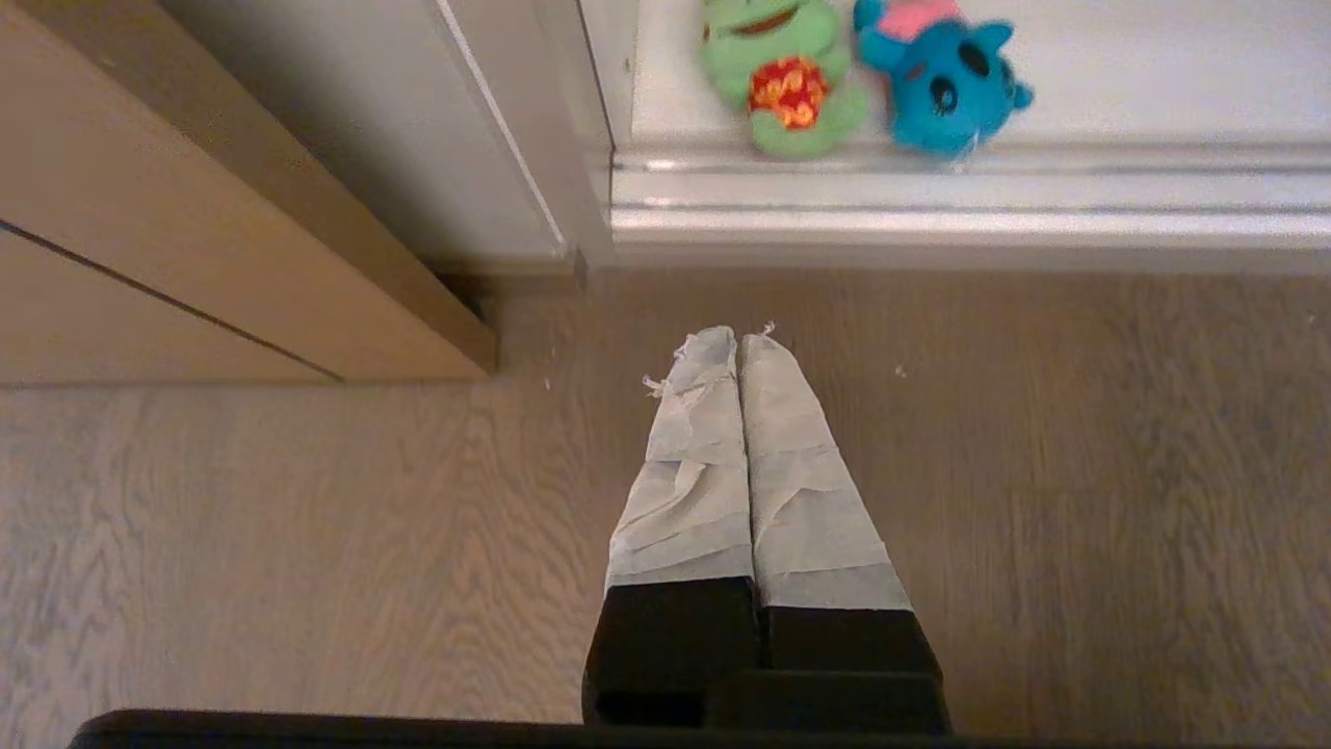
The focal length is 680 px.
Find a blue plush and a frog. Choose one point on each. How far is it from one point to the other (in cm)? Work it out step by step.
Blue plush: at (959, 92), depth ≈ 56.9 cm
Frog: at (778, 55), depth ≈ 60.1 cm
Gap in the image plane ≈ 15.5 cm
Depth gap = 60.1 − 56.9 = 3.2 cm
Distance = √(gap in the image plane² + depth gap²) = √(15.5² + 3.2²) = 15.8 cm
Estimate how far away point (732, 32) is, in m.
0.607
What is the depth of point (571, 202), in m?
0.584
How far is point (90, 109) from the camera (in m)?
0.247
